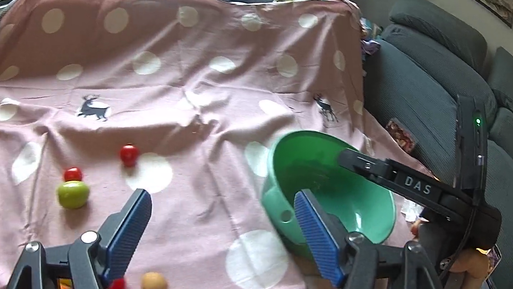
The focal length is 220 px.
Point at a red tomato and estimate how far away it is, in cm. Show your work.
Pixel: (128, 154)
Edges: (129, 144), (129, 168)
Apparent span = 168 - 144 = 24 px
Actual span ≈ 3.2 cm
Depth = focal length × actual span / apparent span = 220 × 3.2 / 24 = 29.3 cm
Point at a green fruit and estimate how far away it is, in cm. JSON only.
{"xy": [72, 195], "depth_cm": 20.1}
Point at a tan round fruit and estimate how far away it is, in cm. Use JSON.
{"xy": [153, 284], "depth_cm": 16.2}
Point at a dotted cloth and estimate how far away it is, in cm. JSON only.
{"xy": [189, 71], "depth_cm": 50.3}
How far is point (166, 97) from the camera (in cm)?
43.0
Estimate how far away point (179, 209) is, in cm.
25.8
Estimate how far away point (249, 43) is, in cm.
60.5
